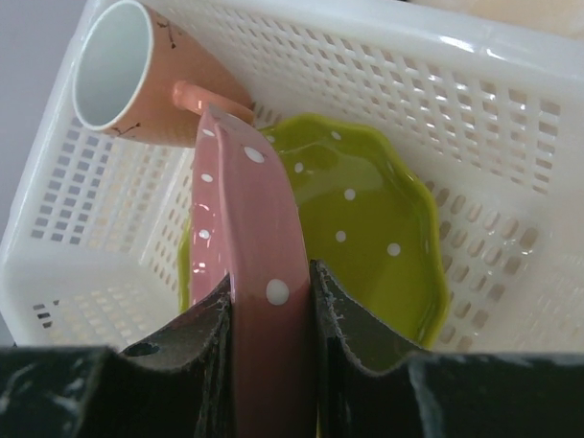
From the camera's point of view, is the basket seen at x=540, y=124 or the green plate seen at x=368, y=210 farther away?
=> That's the green plate.
Do you know how wide the orange mug seen at x=151, y=79 is?
=> Roughly 7.0 centimeters.
how big is the orange mug seen at x=151, y=79 lengthwise
=> Around 11.6 centimeters long.
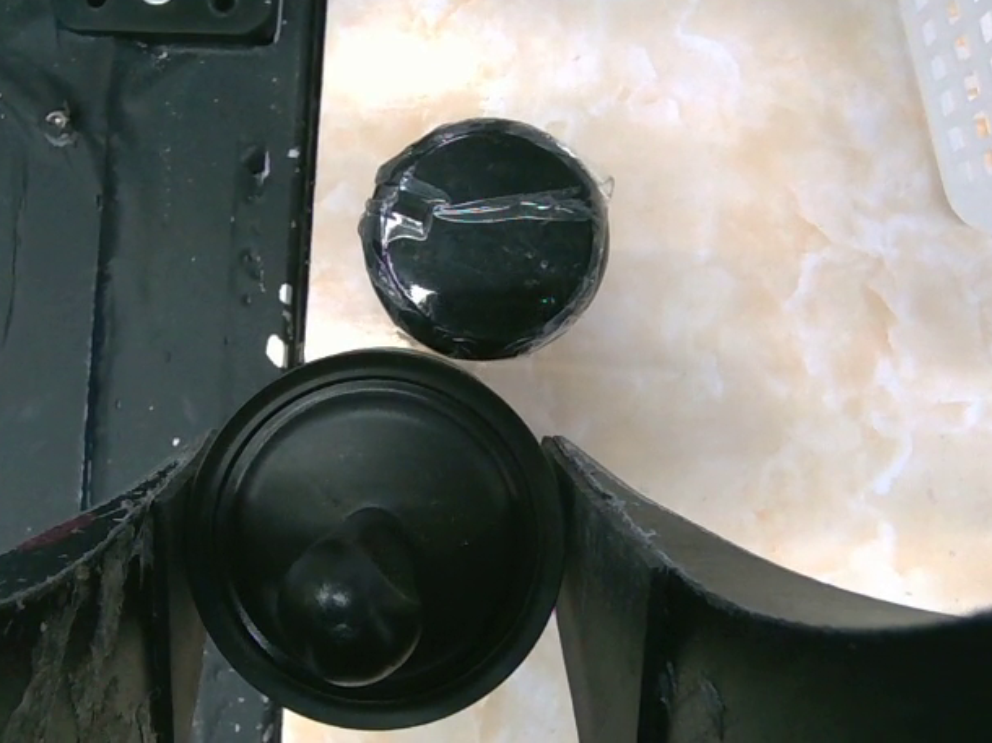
Do you know how wide the round black knobbed lid seen at x=373, y=519 is?
=> Roughly 5.9 centimeters.
